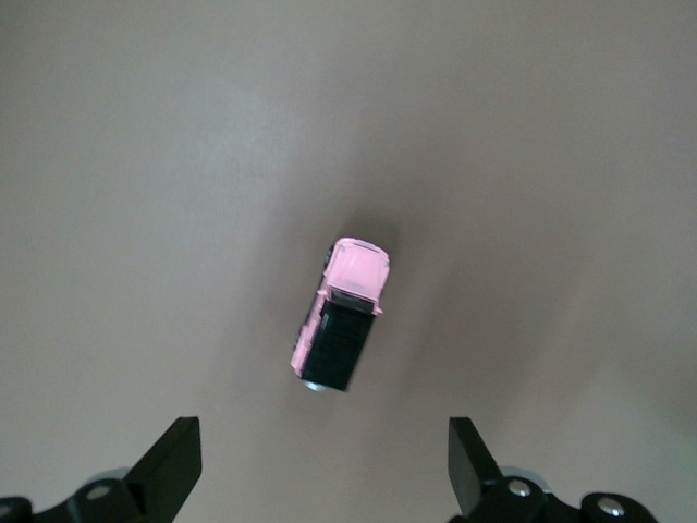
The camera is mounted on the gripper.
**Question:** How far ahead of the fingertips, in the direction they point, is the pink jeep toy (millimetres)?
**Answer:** 172 mm

